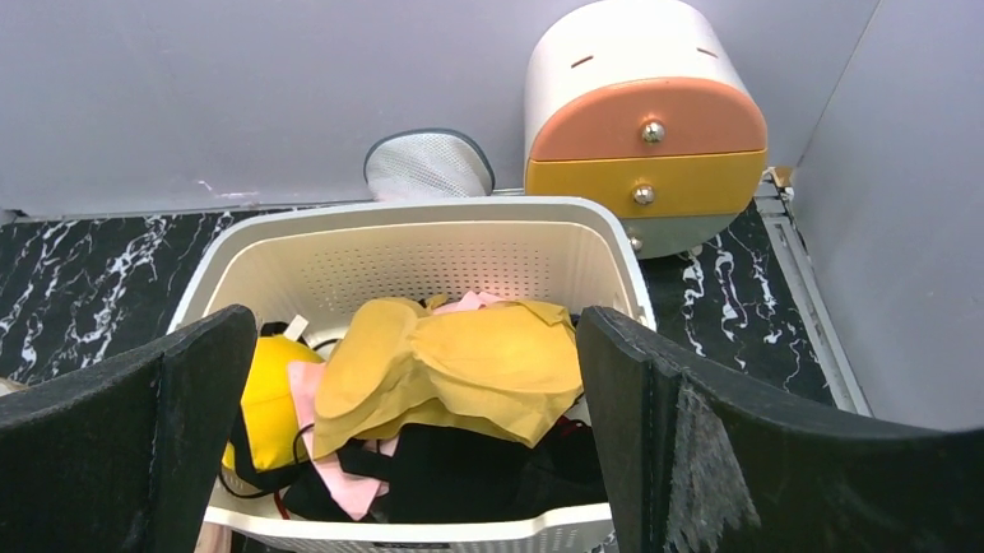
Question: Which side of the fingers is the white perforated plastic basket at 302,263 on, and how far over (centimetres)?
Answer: Roughly 12.8 cm to the left for the white perforated plastic basket at 302,263.

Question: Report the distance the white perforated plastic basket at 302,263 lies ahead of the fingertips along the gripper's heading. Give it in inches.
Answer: That'd be 10.4 in.

